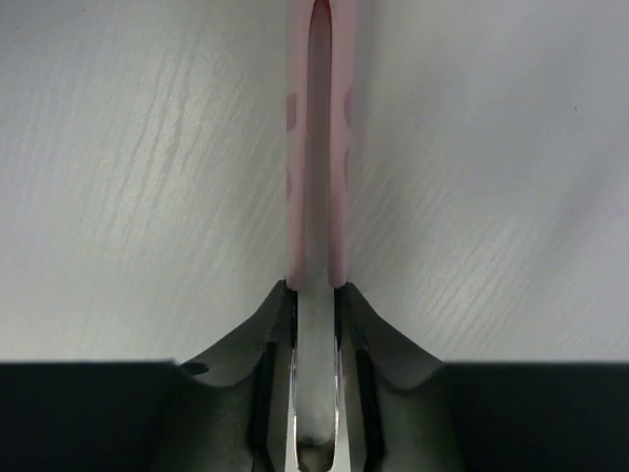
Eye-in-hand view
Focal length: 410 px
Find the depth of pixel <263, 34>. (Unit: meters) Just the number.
0.126
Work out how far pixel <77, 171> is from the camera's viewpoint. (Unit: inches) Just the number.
5.5
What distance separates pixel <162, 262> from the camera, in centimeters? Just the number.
14.9
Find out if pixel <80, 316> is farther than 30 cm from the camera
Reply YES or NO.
NO
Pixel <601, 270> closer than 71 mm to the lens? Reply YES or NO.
NO
